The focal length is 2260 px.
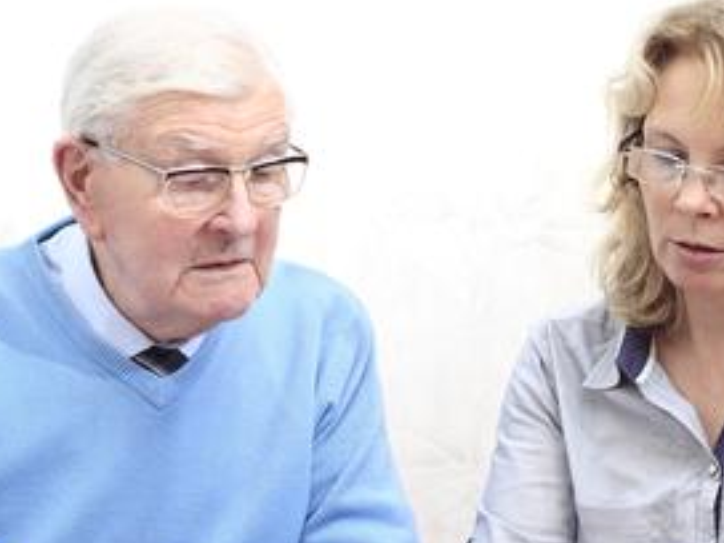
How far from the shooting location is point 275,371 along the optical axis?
93.9 inches

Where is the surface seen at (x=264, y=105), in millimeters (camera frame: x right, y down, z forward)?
(-94, -161, 2203)

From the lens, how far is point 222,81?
2185 millimetres

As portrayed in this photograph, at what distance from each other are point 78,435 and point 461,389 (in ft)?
3.97

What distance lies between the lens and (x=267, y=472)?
2.34 meters

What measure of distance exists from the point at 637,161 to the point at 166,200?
0.48 m

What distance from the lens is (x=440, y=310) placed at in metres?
3.40

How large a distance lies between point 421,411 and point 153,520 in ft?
3.80

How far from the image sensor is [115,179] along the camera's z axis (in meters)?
2.24

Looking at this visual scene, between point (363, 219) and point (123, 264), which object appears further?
point (363, 219)

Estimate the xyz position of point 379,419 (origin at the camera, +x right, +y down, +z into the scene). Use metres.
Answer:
(0.02, 0.16, 2.46)

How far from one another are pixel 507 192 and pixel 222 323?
114 centimetres

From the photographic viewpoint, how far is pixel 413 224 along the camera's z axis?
11.1ft

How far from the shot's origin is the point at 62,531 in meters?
2.27

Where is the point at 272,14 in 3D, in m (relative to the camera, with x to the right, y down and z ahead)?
(-0.13, -0.38, 3.35)

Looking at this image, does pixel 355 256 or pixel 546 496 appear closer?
pixel 546 496

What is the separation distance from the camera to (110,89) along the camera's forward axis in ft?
7.27

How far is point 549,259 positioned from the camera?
3416mm

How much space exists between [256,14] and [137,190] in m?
1.17

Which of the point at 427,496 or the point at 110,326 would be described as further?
the point at 427,496

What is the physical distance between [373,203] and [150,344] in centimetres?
109
